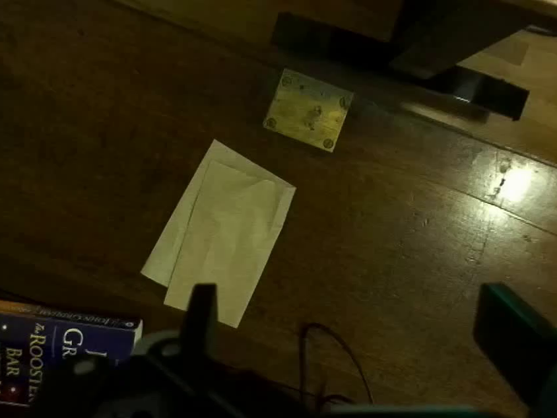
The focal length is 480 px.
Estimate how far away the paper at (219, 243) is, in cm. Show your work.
Real size: about 17.8 cm
Endpoints: (183, 309), (261, 167)
Size in pixels = sqrt((261 - 183)^2 + (309 - 167)^2) = 162 px
Distance = focal length * real size / size in pixels = 480 * 17.8 / 162 = 52.7 cm
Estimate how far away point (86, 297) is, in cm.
53.8
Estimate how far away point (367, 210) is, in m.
0.529
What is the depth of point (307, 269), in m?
0.536
